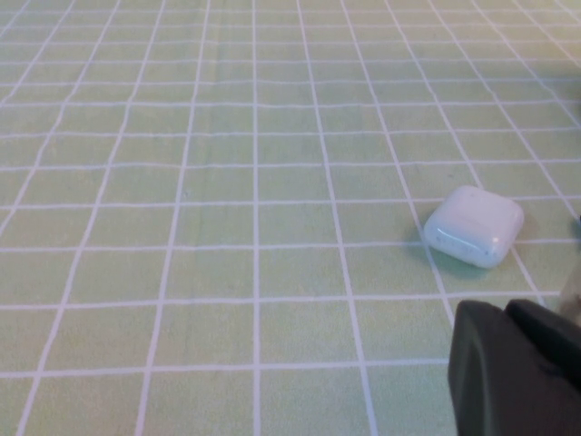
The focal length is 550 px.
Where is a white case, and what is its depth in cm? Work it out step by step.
Position in the image: (473, 225)
Edges: (437, 208), (513, 242)
Span in the image = sqrt((513 - 437)^2 + (242 - 208)^2) = 83 px
True span ≈ 4.3 cm
Distance from the camera = focal length * true span / span in the image = 550 * 4.3 / 83 = 28.5 cm
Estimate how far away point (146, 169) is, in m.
0.362
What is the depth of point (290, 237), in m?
0.315
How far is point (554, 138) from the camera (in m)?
0.394
